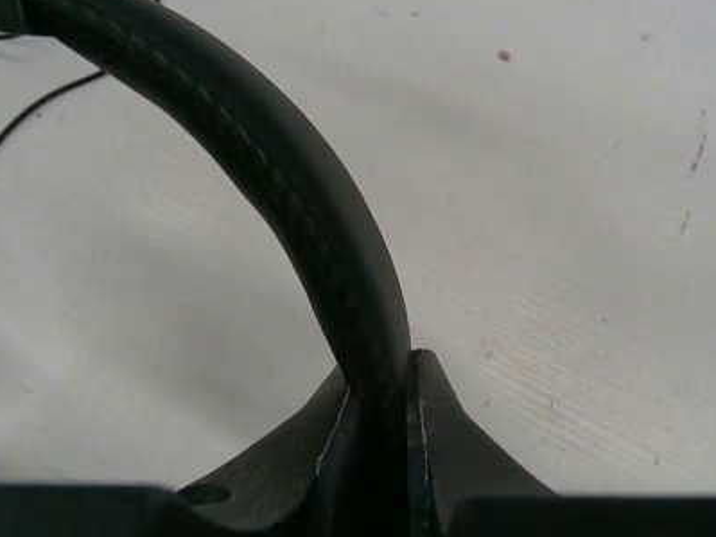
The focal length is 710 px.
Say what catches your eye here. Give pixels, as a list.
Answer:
- padded band [261, 153]

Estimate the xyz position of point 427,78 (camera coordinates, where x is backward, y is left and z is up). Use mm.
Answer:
(-377, -38, 102)

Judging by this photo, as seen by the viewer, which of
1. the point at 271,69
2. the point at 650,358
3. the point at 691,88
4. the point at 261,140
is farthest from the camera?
the point at 271,69

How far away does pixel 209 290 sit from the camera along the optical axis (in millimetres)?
377

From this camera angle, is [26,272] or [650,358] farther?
[26,272]

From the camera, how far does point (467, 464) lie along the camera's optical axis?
0.293 ft

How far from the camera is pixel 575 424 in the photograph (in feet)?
1.052

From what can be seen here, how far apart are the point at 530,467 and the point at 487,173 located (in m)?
0.147

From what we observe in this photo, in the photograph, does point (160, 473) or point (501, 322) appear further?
point (160, 473)

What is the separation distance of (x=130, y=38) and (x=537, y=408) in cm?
26.9

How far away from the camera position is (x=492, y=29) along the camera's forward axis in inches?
14.76

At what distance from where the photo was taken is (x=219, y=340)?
1.214 feet

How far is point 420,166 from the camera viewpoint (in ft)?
1.203

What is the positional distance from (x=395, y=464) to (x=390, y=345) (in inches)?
0.76

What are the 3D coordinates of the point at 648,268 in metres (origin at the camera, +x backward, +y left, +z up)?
(-0.329, -0.141, 0.000)

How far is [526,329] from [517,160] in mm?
87

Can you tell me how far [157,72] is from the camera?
0.106m

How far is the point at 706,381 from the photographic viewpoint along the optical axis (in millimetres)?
311
